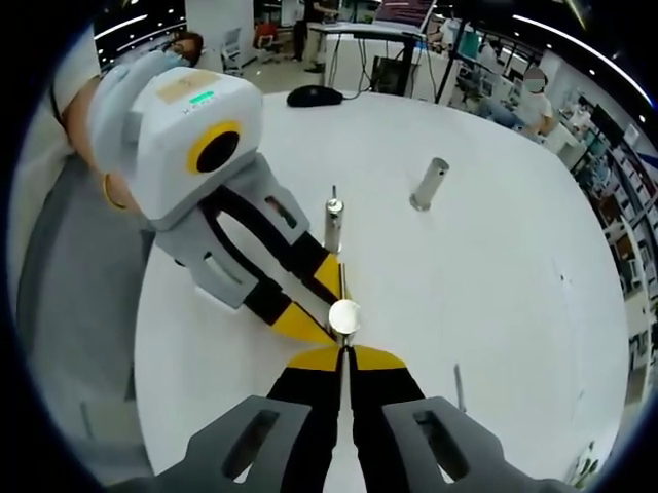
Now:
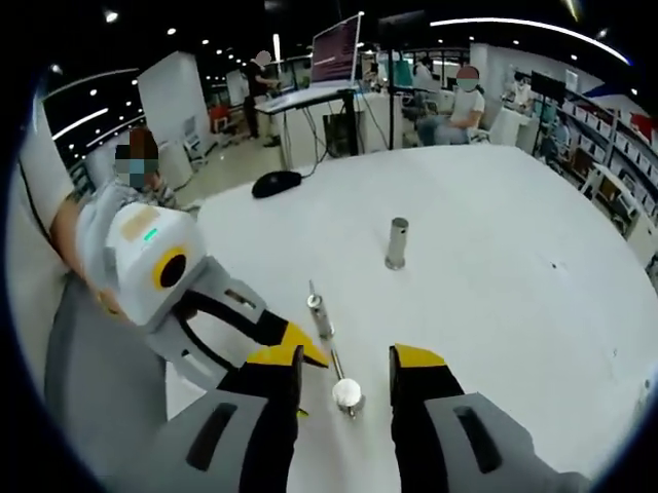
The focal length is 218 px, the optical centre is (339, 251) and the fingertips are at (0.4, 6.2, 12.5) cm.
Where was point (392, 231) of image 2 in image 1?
[429, 169]
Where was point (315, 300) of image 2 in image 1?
[335, 205]
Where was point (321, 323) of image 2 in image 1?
[334, 232]
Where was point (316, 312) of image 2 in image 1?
[332, 219]
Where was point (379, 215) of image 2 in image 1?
[415, 156]
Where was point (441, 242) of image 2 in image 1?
[468, 204]
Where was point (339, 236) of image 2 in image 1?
[370, 162]
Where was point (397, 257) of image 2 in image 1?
[423, 199]
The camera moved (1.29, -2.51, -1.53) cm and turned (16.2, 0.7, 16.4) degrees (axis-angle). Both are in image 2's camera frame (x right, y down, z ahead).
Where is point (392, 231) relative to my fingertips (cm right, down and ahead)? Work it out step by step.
In image 1: (429, 169)
Lens distortion: too large to triangulate
Estimated depth ≈ 23.3 cm
Right of the camera = (x - centre x) * depth / focal length = (392 - 339) * 23.3 / 218 = 5.7 cm
Down from the camera = (y - centre y) * depth / focal length = (231 - 251) * 23.3 / 218 = -2.1 cm
From the fingertips = (right, down, depth) - fingertips = (5.7, -2.1, 23.3) - (0.4, 6.2, 12.5) = (5.3, -8.3, 10.8) cm
Would closing now pinch that exact spot? no
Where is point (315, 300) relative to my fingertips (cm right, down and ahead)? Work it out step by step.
In image 1: (335, 205)
Lens distortion: small
Without the rotation = (335, 205) rotated by (-16.2, -0.7, -16.4) degrees = (329, 270)
Shift in y = 270 - 300 = -30 px
Pixels from centre = 270 - 251 = 19 px
Depth = (focal length * move down - pixels from centre * move ahead) / shift = (218 * (-2.51) - 19 * (-1.53)) / (-30) = (-547.18 - (-29.07)) / (-30) = -518.11 / (-30) = 17.3 cm
Right of the camera = (x - centre x) * depth / focal length = (315 - 339) * 17.3 / 218 = -1.9 cm
Down from the camera = (y - centre y) * depth / focal length = (300 - 251) * 17.3 / 218 = 3.9 cm
From the fingertips = (right, down, depth) - fingertips = (-1.9, 3.9, 17.3) - (0.4, 6.2, 12.5) = (-2.3, -2.3, 4.8) cm
Would closing now pinch that exact spot? no
